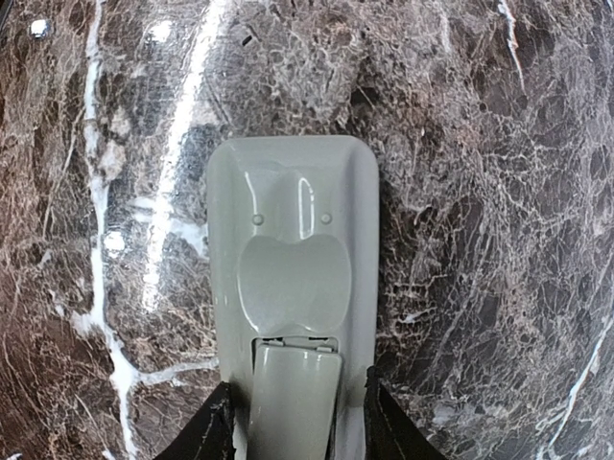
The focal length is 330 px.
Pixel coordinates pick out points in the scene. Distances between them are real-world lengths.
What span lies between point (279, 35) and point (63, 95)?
0.289 ft

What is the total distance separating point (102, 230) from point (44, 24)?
102mm

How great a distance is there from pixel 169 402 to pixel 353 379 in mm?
76

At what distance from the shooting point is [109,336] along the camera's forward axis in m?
0.110

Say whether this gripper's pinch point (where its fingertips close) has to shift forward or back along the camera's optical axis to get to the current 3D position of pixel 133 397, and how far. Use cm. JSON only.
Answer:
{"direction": "forward", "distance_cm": 1.9}

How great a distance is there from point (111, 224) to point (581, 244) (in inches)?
7.55

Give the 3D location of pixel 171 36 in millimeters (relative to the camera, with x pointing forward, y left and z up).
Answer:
(99, 46, 70)

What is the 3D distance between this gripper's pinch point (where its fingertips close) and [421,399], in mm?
55

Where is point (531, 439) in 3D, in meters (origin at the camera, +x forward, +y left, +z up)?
(0.117, -0.122, -0.109)

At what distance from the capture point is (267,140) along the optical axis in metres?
0.086

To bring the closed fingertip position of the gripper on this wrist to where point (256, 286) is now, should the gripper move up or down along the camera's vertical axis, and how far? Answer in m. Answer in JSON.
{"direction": "up", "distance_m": 0.037}

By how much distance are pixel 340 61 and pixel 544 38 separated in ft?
0.318

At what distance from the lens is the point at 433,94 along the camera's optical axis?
101mm

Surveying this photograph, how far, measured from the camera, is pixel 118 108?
0.333ft

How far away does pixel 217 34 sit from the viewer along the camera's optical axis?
99 millimetres

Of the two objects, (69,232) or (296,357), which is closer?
(296,357)

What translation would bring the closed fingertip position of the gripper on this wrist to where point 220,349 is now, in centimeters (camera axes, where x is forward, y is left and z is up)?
(0.1, 2.4, 1.6)

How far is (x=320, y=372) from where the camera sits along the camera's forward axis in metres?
0.083

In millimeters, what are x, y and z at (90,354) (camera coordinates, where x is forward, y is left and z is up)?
(111, 86, -51)

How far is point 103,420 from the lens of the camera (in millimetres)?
114

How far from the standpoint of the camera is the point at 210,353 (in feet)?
0.362

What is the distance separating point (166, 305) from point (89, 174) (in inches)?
2.21

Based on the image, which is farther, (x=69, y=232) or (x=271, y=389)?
(x=69, y=232)

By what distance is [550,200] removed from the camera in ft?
0.344
